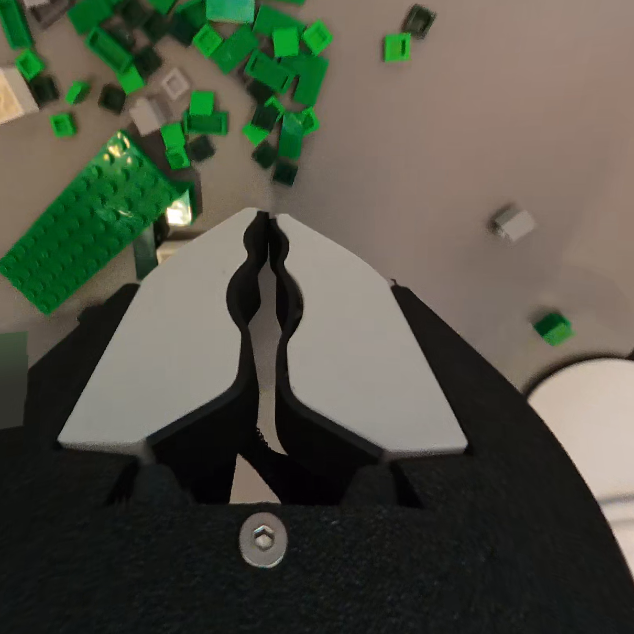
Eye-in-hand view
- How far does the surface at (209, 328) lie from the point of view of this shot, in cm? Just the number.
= 8.3
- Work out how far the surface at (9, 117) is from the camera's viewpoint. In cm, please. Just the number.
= 13.0
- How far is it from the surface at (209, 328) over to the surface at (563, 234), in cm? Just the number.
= 14.9
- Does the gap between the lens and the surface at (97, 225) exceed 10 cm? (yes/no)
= Yes
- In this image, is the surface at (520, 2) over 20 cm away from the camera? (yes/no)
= No
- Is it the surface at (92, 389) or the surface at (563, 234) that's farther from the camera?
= surface at (563, 234)
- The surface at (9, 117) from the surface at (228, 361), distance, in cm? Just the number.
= 13.4
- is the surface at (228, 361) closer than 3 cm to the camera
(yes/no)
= No
